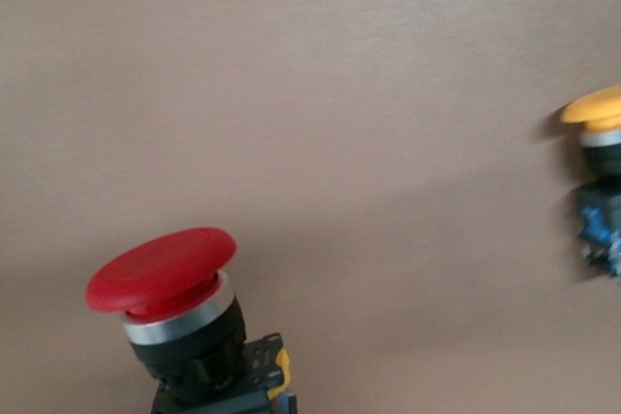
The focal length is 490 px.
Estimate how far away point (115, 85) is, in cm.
22.2
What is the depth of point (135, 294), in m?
0.111
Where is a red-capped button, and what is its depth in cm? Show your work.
Position in the image: (162, 278)
Endpoints: (89, 302), (232, 254)
Size in pixels = sqrt((232 - 89)^2 + (302 - 254)^2) = 151 px
Physical size ≈ 3.7 cm
Distance = focal length * physical size / size in pixels = 490 * 3.7 / 151 = 12.0 cm
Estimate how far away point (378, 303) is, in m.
0.238
